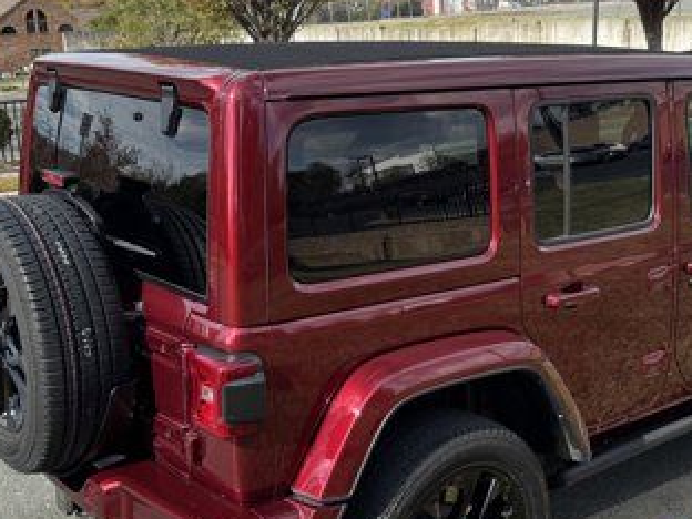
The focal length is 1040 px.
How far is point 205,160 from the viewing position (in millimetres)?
2754

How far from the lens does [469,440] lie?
2.98m

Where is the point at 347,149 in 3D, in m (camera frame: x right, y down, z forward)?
(0.00, -0.29, 2.81)

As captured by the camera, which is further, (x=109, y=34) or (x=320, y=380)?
(x=109, y=34)

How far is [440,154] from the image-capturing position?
3.00 m

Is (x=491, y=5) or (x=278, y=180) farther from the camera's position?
(x=491, y=5)

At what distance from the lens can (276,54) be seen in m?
3.22

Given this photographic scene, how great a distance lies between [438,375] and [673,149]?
1354 mm

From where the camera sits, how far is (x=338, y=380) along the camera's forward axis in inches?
112

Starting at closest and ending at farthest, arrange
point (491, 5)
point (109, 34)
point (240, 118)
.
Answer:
point (240, 118), point (109, 34), point (491, 5)

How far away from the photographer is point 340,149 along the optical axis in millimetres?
2802

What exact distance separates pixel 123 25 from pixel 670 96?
1647 inches

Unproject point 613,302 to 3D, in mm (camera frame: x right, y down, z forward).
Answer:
(901, 146, 3471)

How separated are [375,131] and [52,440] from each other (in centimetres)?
124

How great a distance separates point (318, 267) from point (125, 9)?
42.0 meters

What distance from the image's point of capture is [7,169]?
13.9 metres

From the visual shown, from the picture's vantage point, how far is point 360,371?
2.85 m

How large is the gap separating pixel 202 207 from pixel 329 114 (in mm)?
412

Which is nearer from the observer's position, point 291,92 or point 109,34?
point 291,92

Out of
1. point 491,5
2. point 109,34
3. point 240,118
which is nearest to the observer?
point 240,118

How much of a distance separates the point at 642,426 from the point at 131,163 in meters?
2.10

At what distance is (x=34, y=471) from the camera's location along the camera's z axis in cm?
309

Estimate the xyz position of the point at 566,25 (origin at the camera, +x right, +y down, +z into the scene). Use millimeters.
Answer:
(9884, -10452, 46642)
